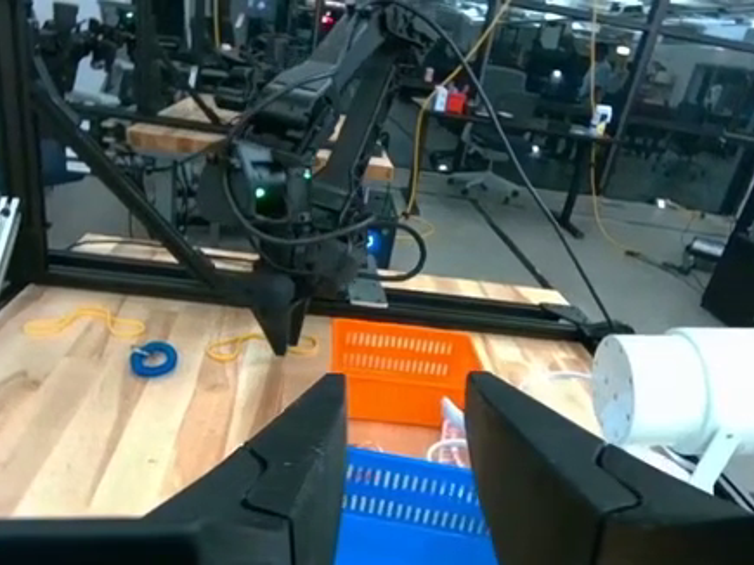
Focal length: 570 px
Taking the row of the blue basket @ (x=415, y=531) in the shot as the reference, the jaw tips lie above it.
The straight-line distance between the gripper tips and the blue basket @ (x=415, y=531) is 353 mm.
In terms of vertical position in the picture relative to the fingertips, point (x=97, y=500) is further down.
